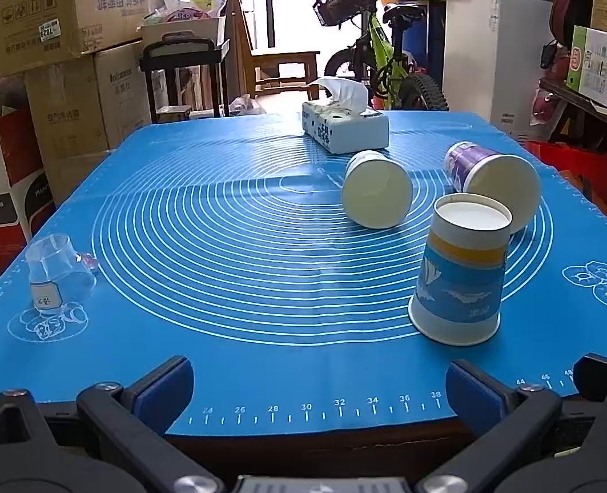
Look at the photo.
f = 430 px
[INFO] depth of the tissue box at (344, 128): 55.5 centimetres.
[INFO] depth to the purple cup at (492, 176): 35.3 centimetres.
[INFO] relative depth pixel (252, 74) wrt pixel (216, 126): 133.8 centimetres.
[INFO] depth of the table at (322, 445): 21.4 centimetres.
[INFO] front-most of pixel (63, 208), pixel (469, 0): Pixel (63, 208).
[INFO] nearer item, pixel (521, 99) vs pixel (461, 285): Pixel (461, 285).
[INFO] straight-line distance the tissue box at (344, 128) to the table at (322, 445): 43.5 centimetres.
